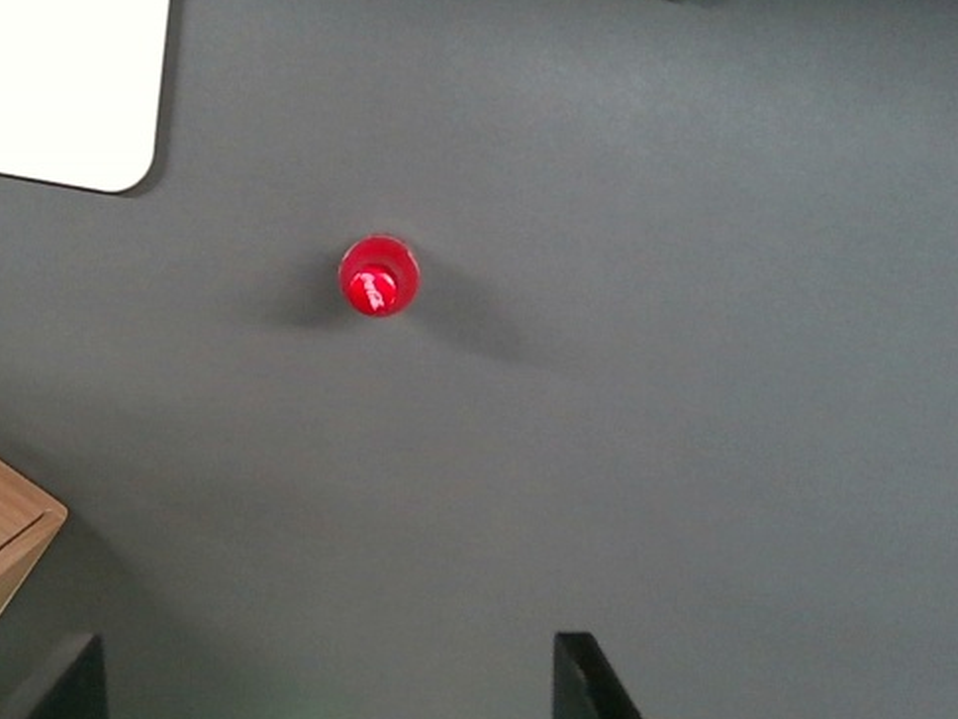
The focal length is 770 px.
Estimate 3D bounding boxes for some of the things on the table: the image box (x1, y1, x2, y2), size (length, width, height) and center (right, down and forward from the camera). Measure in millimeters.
- red bottle: [338, 234, 420, 317], [48, 44, 148], [-68, -64, 531] mm

